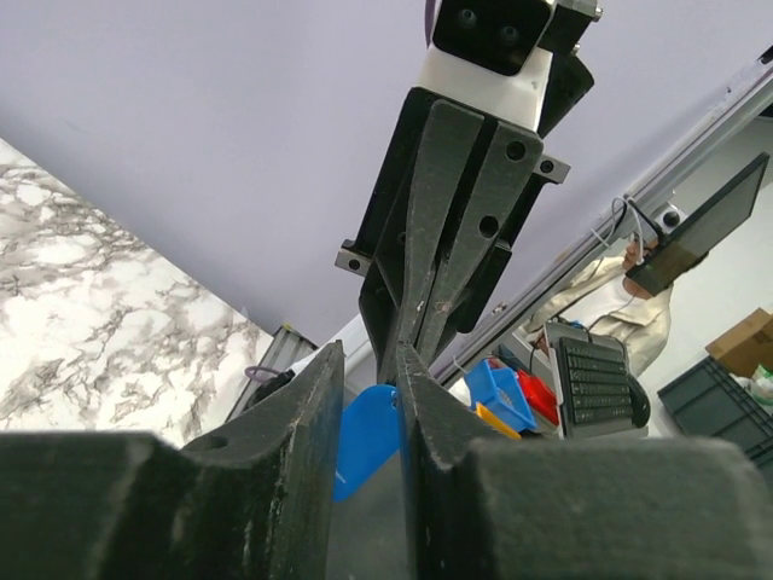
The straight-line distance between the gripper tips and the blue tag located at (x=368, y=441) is 0.03 m.
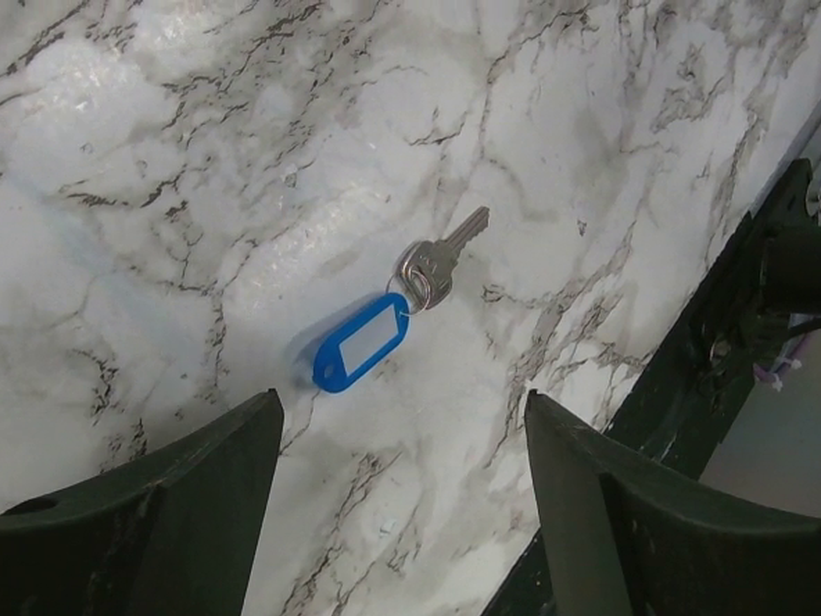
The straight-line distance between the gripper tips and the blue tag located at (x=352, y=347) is 0.05 m.
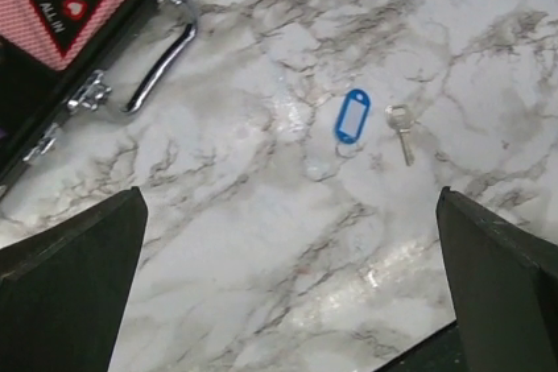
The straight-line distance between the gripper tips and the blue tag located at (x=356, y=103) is 0.28 m.
